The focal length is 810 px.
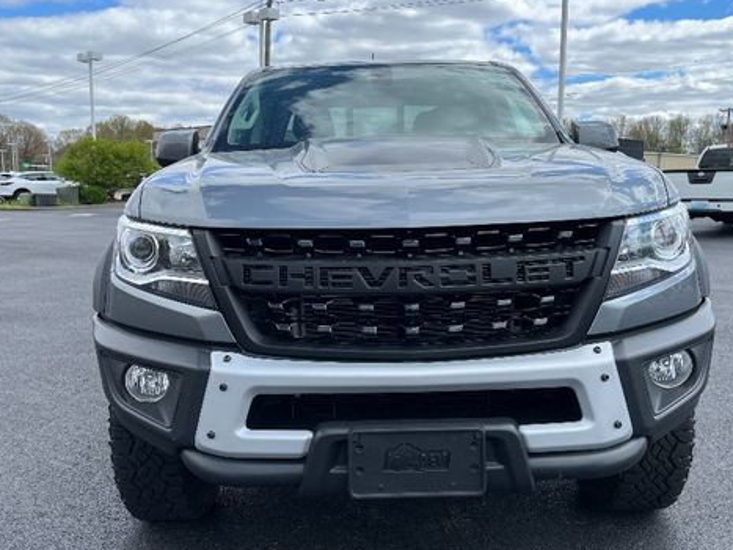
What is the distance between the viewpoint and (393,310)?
7.49 feet

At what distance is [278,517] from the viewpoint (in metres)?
3.14

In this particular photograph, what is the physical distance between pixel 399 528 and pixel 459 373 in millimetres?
1088

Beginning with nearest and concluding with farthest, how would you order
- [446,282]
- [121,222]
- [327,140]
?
[446,282]
[121,222]
[327,140]

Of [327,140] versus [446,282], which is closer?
[446,282]

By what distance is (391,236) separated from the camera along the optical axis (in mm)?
2245

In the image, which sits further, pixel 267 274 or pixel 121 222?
pixel 121 222

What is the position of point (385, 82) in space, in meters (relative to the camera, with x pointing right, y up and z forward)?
(0.10, 0.97, 4.11)

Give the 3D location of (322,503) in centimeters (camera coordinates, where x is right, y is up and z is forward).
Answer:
(-18, -93, 327)

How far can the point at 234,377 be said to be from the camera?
2.25 m

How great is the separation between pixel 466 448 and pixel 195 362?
0.81m

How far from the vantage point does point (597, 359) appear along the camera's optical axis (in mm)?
2279

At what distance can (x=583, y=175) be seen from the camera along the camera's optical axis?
2.48m

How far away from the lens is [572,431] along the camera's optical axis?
2.27 meters

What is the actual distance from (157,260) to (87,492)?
4.81 feet

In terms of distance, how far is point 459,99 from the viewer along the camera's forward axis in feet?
13.1

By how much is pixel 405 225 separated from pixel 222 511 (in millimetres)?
1602

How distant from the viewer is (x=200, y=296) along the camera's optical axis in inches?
91.8

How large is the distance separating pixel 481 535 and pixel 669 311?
113 centimetres

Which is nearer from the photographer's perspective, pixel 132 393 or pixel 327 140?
pixel 132 393

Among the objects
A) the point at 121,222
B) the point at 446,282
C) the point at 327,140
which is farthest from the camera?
the point at 327,140

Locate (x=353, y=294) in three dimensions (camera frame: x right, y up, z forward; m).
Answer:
(-0.03, -0.05, 2.23)

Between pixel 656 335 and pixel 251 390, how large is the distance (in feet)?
3.93
